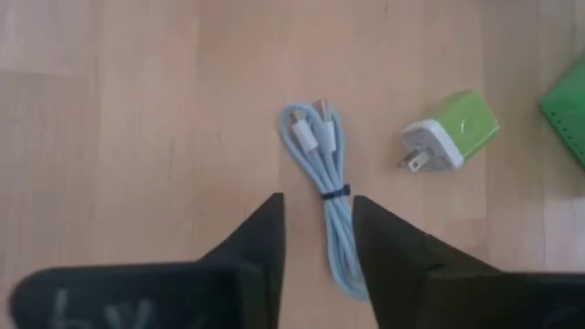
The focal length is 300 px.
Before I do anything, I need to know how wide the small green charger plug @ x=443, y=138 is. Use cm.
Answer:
3.0 cm, roughly.
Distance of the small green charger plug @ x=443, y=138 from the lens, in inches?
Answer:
That's 6.3 in.
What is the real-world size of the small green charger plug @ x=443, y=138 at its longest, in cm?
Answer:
It measures roughly 5.5 cm.
